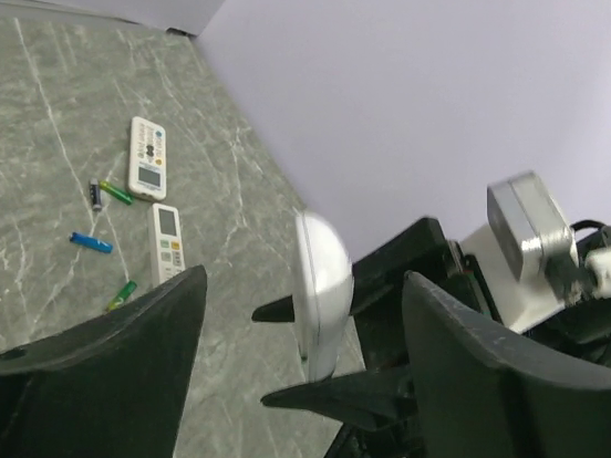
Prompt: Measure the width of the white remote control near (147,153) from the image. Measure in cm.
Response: In reality, the white remote control near (147,153) is 4.8 cm wide.

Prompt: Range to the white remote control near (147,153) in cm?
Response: The white remote control near (147,153) appears at a camera distance of 57.8 cm.

